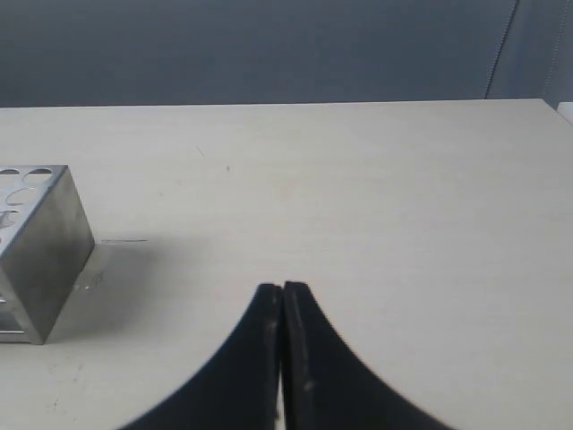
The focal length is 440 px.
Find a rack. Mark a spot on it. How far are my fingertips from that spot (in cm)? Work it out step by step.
Where the fingertips would meet: pixel (283, 313), depth ~ 12.0 cm
Rack: pixel (40, 245), depth ~ 31.7 cm
Forward = object depth - fingertip depth = 31.7 - 12.0 = 19.7 cm
Right of the fingertips ~ -17.4 cm
Down from the fingertips ~ 0.4 cm
Distance = sqrt(forward**2 + right**2 + down**2) = sqrt(19.7**2 + (-17.4)**2 + 0.4**2) = 26.3 cm
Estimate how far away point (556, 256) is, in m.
0.383
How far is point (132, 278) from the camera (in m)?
0.372
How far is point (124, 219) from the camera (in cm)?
43.6
